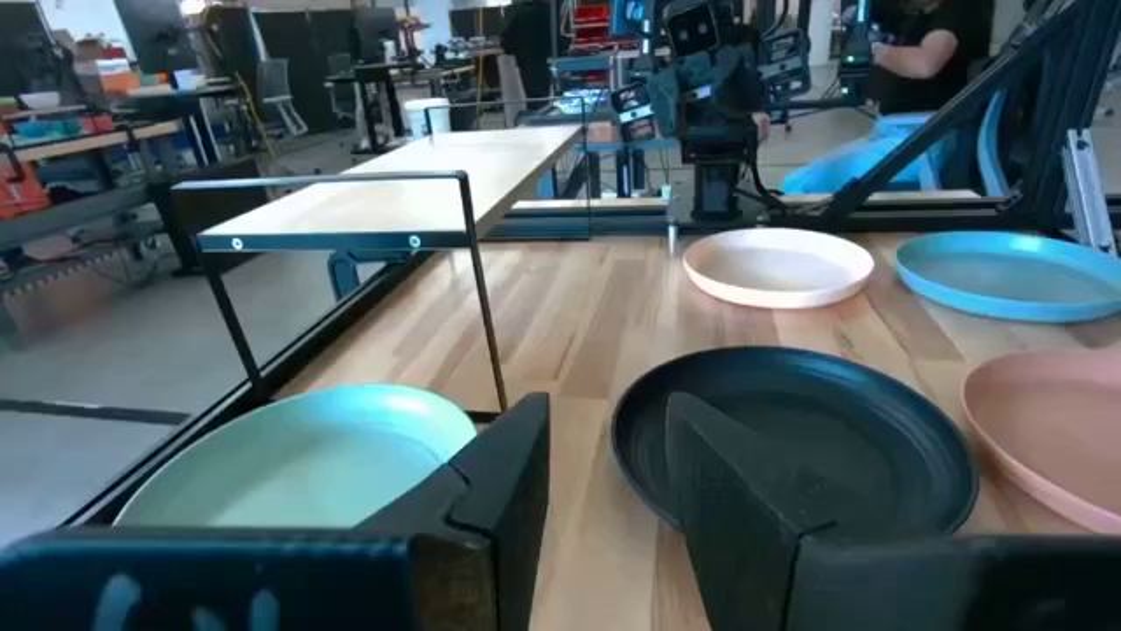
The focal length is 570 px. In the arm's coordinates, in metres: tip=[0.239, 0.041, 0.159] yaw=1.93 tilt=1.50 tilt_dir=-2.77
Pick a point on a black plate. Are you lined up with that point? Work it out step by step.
Black plate: at (843, 418)
Spot straight below the gripper: below the image
Error right in the image: about 0.156 m
Error up in the image: about 0.220 m
Image right, in the arm's axes = (cos(yaw), sin(yaw)) = (cos(1.93), sin(1.93)) = (-0.352, 0.936)
Image up, in the arm's axes = (-sin(yaw), cos(yaw)) = (-0.936, -0.352)
Move = error right * image right + error up * image up = 0.156 * (-0.352, 0.936) + 0.220 * (-0.936, -0.352) = (-0.261, 0.069) m
Goal = tip + move = (0.239, 0.041) + (-0.261, 0.069) = (-0.022, 0.110) m
Distance to move = sqrt((-0.261)^2 + 0.069^2) = 0.270 m
Lined up (within 0.02 m)? 0.270 >= 0.02, so no
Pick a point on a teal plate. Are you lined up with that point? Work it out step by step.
Teal plate: at (321, 456)
Spot straight below the gripper: below the image
Error right in the image: about -0.195 m
Error up in the image: about 0.222 m
Image right, in the arm's axes = (cos(yaw), sin(yaw)) = (cos(1.93), sin(1.93)) = (-0.352, 0.936)
Image up, in the arm's axes = (-sin(yaw), cos(yaw)) = (-0.936, -0.352)
Move = error right * image right + error up * image up = -0.195 * (-0.352, 0.936) + 0.222 * (-0.936, -0.352) = (-0.139, -0.261) m
Goal = tip + move = (0.239, 0.041) + (-0.139, -0.261) = (0.100, -0.220) m
Distance to move = sqrt((-0.139)^2 + (-0.261)^2) = 0.296 m
Lined up (within 0.02 m)? 0.296 >= 0.02, so no
